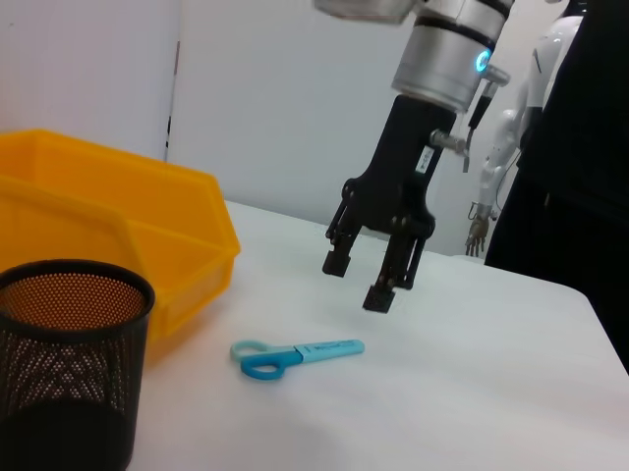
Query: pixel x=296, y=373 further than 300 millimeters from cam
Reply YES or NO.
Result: YES
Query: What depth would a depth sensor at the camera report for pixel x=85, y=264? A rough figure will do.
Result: Approx. 354 millimeters
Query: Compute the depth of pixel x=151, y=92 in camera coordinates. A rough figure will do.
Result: Approx. 794 millimeters
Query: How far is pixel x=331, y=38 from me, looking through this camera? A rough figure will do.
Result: Approx. 795 millimeters
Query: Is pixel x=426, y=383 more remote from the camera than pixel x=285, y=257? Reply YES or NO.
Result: NO
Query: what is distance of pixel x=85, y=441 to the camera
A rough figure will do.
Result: Approx. 315 millimeters
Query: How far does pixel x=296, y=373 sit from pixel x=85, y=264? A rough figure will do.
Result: Approx. 195 millimeters
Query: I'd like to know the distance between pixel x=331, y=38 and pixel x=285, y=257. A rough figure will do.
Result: Approx. 307 millimeters
